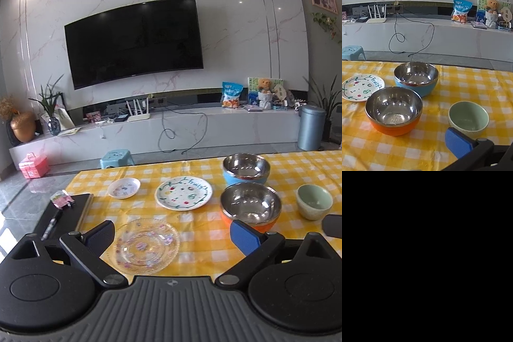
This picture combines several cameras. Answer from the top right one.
Which of the surface at (x=373, y=156) and the orange bowl at pixel (x=394, y=111) is at the front, depth-wise? Tell me briefly.
The surface at (x=373, y=156).
Range to the green bowl at pixel (x=468, y=118), in millimeters? Answer in a sentence.
The camera is 419 mm from the green bowl at pixel (x=468, y=118).
How far into the scene is the surface at (x=417, y=13), counting from the camera, in millimeters? Tell me briefly.
Roughly 1738 mm from the viewpoint.
what is distance of the surface at (x=469, y=66) to the camera
Measure in millimeters. Answer in a sentence.
It's about 1549 mm away.
How far does the camera sit from the surface at (x=424, y=18), in millimeters? Tell me briefly.
Somewhere near 1683 mm.
